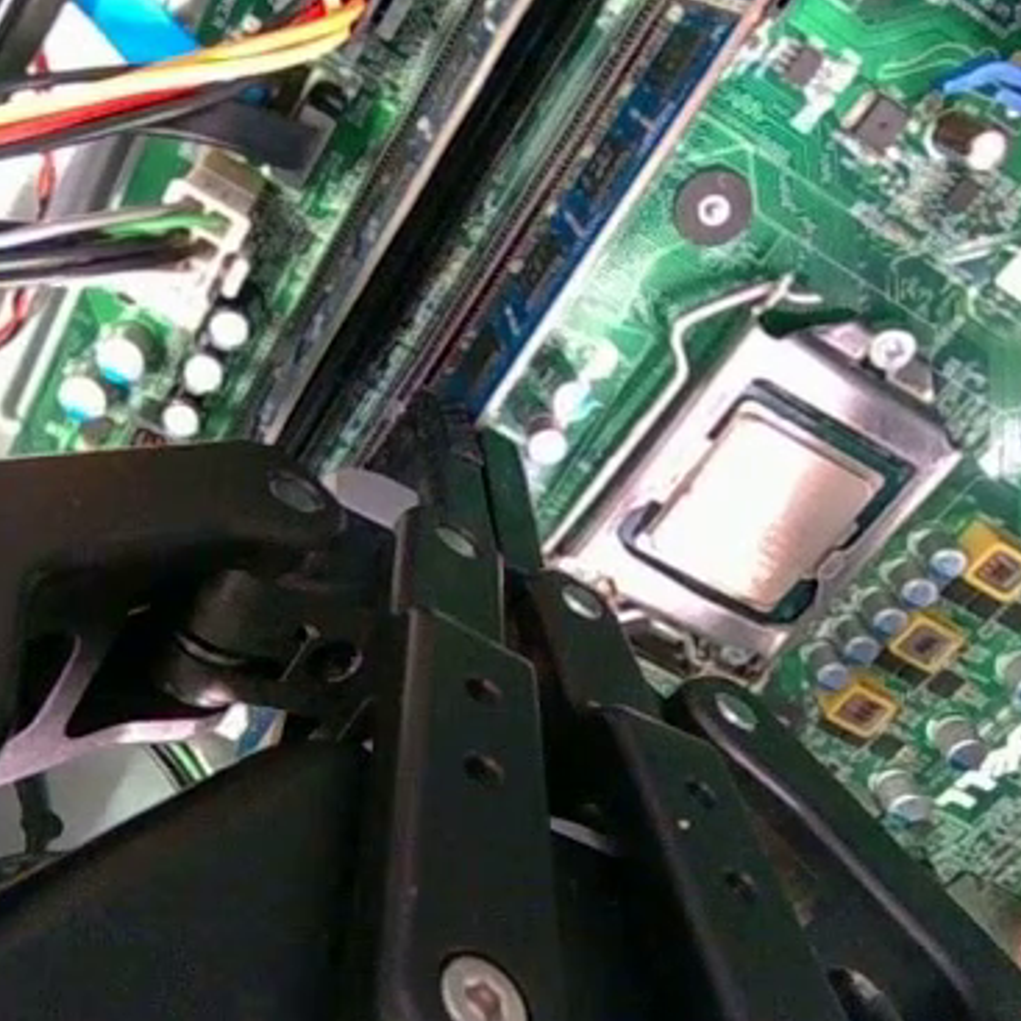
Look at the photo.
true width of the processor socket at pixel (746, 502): 58 mm.
